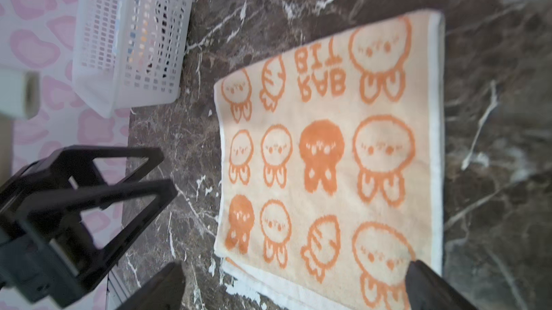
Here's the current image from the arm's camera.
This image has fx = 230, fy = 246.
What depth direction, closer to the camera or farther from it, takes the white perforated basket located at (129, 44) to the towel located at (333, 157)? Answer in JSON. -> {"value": "closer"}
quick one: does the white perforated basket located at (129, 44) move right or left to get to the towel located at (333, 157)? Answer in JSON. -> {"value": "right"}
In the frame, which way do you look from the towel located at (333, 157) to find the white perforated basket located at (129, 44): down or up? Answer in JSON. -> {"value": "up"}
